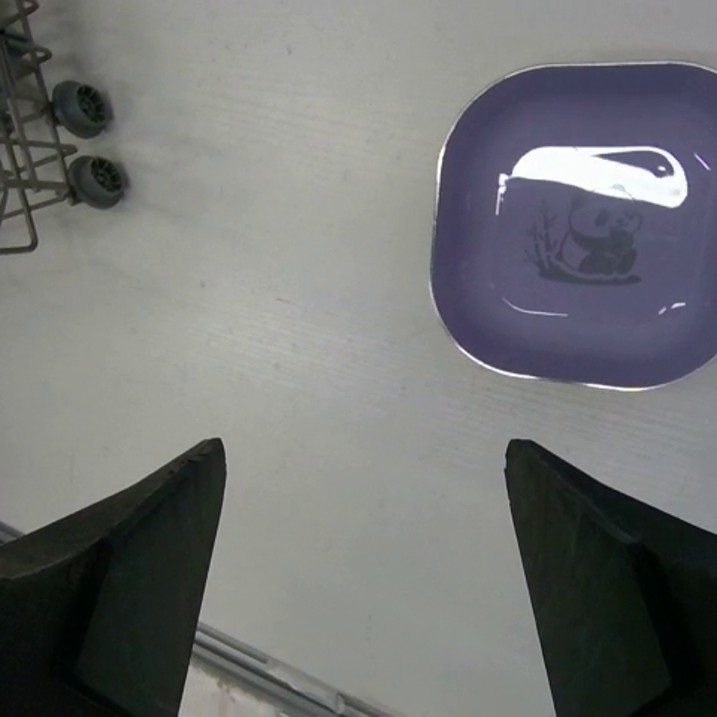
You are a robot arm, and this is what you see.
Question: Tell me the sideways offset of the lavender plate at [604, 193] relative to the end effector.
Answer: 12.2 centimeters right

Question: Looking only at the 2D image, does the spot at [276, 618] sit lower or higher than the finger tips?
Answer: lower

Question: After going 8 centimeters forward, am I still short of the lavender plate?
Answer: yes

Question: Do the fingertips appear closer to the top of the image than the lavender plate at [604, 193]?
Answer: no

